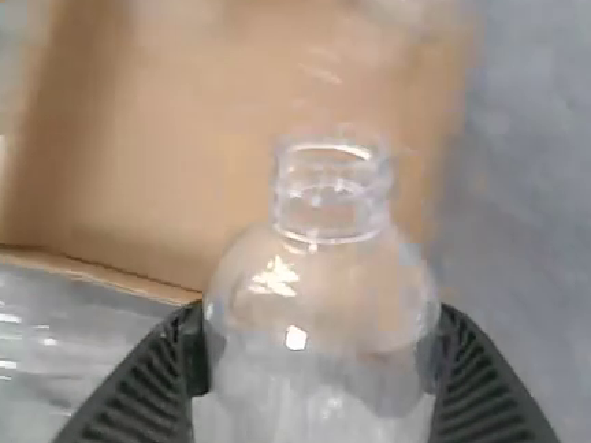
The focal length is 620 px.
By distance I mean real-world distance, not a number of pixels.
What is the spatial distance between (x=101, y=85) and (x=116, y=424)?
0.224 metres

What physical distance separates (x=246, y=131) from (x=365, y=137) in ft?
0.186

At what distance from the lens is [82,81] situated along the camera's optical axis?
28.5 centimetres

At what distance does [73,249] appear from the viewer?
283 millimetres

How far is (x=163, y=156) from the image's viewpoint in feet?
0.945

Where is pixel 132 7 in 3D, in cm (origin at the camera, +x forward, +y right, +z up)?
(28.9, -7.5, 9.8)

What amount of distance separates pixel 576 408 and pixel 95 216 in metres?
0.243

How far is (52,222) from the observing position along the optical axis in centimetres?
28.1

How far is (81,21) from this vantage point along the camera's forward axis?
0.284 meters

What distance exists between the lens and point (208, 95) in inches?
11.44

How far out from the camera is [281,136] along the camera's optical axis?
29.3 centimetres

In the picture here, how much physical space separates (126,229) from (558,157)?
215 millimetres

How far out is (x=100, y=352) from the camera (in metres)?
0.276

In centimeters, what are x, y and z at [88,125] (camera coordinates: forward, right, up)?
(28.5, -9.3, 4.3)

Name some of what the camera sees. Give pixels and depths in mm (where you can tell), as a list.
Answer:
- cardboard box (212, 112): 290 mm
- clear bottle (313, 302)
